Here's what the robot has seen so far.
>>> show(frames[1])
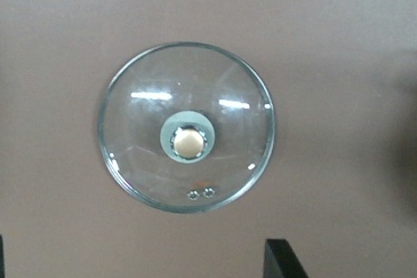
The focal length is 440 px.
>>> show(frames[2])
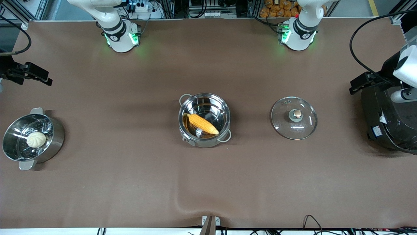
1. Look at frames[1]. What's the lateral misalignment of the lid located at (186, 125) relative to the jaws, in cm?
4.1 centimetres to the right.
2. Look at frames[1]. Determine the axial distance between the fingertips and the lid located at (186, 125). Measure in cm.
Around 40.4 centimetres.
